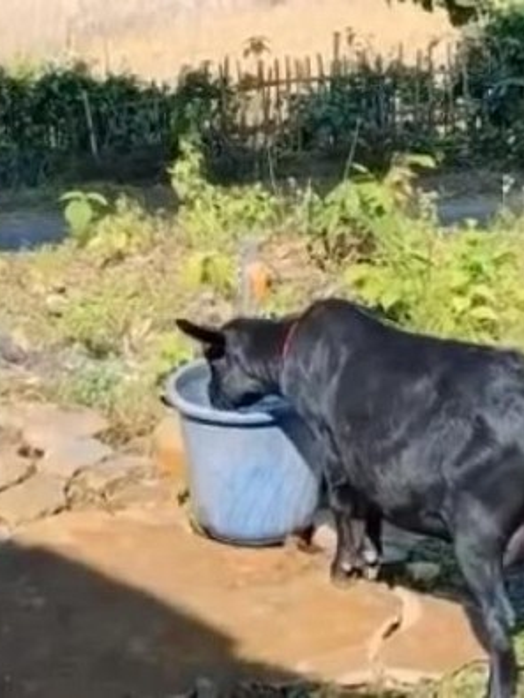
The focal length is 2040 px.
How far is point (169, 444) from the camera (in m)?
6.637
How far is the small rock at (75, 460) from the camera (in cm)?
674.6
